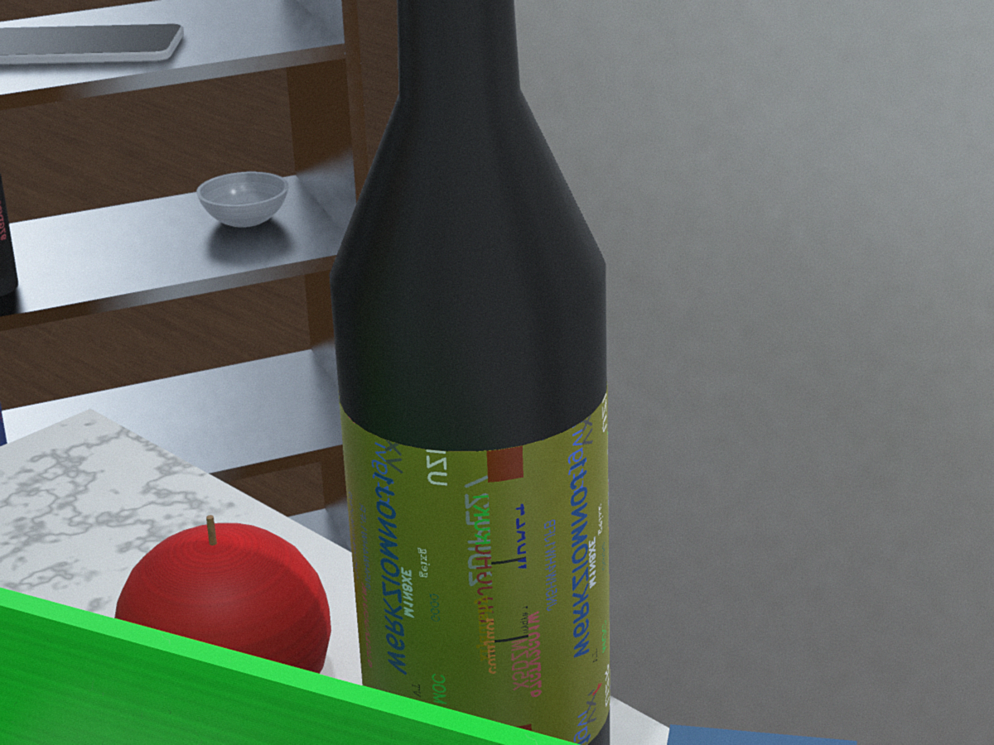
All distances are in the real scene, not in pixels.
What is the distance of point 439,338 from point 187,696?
11.1cm

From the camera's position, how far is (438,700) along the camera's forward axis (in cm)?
54.7

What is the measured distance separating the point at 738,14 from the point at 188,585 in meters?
0.36

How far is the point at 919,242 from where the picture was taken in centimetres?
78.9

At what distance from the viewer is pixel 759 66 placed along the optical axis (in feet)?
2.68

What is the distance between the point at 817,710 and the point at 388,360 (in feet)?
1.63

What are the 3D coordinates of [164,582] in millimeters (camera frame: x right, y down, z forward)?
(-107, 68, 617)

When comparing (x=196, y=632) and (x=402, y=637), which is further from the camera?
(x=196, y=632)

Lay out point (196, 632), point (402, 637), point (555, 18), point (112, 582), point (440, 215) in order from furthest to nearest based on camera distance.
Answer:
point (555, 18) > point (112, 582) > point (196, 632) > point (402, 637) > point (440, 215)

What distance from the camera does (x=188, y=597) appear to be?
611mm

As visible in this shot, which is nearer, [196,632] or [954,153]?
[196,632]

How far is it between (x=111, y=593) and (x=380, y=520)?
230 mm

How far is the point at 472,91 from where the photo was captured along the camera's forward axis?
48.5 cm

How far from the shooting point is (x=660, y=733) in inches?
25.08

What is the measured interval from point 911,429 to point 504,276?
383 millimetres

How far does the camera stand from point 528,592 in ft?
1.74

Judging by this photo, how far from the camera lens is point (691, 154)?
0.86 metres

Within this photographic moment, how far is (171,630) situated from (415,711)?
177 mm

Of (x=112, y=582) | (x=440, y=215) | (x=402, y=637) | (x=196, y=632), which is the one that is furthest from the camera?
(x=112, y=582)

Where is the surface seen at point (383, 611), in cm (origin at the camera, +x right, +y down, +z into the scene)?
(-3.2, 6.8, 54.4)

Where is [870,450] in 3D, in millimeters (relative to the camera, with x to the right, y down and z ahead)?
(166, 35, 848)

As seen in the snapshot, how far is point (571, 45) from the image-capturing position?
894mm

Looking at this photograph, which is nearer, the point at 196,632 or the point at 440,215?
the point at 440,215
